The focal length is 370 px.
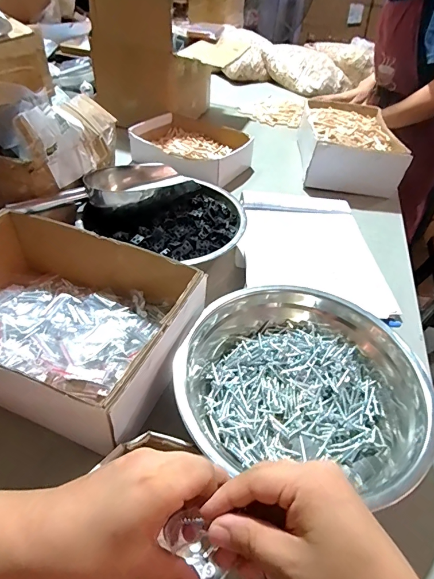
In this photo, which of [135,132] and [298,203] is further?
[135,132]

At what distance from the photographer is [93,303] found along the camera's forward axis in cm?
46.0

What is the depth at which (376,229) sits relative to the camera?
0.679m

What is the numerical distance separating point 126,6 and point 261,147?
41.8 centimetres

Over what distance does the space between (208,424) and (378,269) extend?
391mm

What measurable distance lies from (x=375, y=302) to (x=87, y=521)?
460 millimetres

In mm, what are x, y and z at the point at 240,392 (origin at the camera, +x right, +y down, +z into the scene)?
(26, 114, 406)

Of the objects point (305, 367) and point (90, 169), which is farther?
point (90, 169)

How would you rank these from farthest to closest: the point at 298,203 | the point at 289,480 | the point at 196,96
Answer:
the point at 196,96
the point at 298,203
the point at 289,480

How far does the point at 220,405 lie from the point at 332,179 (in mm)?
563

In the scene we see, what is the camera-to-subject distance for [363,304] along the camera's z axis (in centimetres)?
53.6

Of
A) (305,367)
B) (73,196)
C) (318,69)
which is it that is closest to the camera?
(305,367)

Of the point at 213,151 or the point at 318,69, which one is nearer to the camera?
the point at 213,151

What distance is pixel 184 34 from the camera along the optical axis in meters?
0.914

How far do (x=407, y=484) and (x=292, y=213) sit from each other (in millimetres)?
499

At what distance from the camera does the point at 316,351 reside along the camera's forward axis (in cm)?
43.1

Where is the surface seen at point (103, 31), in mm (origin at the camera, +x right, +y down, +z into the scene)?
(-250, -564, 808)

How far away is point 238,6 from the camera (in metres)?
1.489

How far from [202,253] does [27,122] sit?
26.4 cm

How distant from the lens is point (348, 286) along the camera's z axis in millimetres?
564

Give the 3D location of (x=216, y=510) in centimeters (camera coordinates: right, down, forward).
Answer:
(-0.1, 13.6, 22.6)

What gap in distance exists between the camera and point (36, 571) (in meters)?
0.211

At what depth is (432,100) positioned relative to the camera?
85.8 cm
